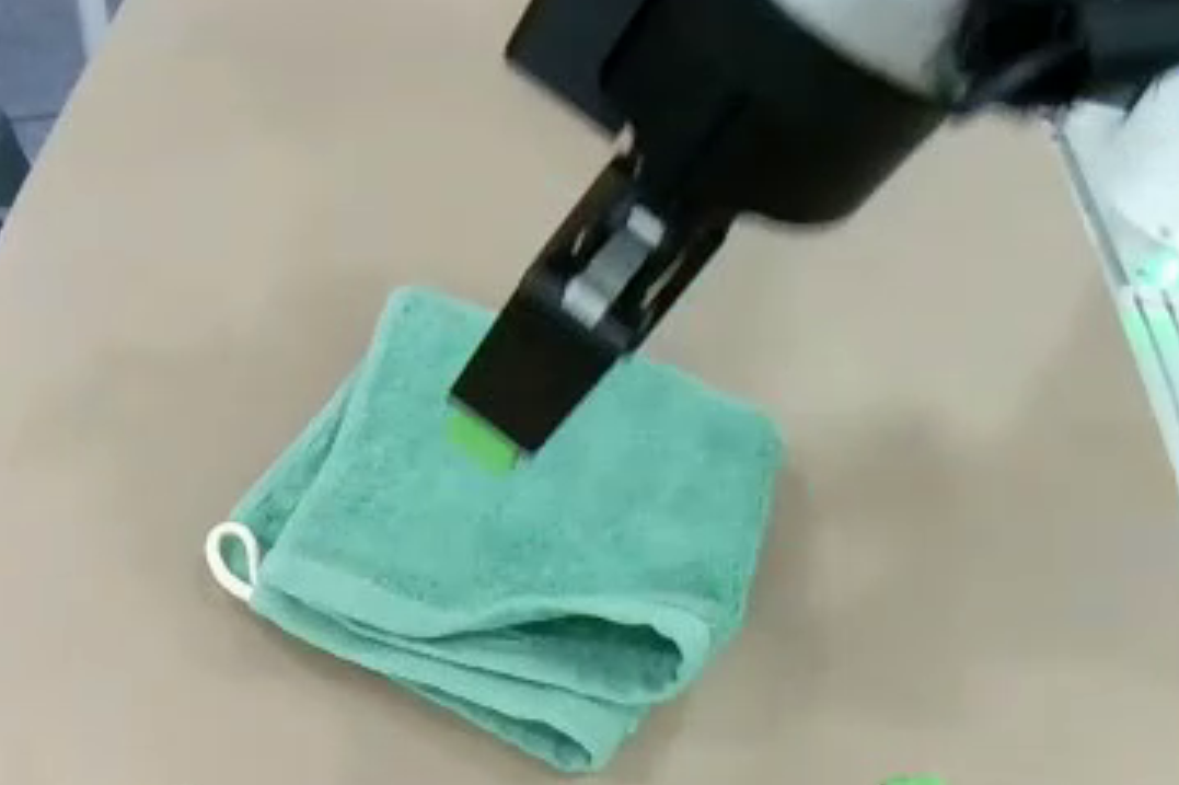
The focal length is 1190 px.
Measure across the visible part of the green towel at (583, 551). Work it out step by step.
Physical size ≈ 19.5 cm
Opposite edges: (318, 417), (737, 629)
Size in pixels = √((737 − 318)² + (629 − 417)²) = 470 px
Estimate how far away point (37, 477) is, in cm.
47.2
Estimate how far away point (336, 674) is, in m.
0.434
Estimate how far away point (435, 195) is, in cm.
59.5
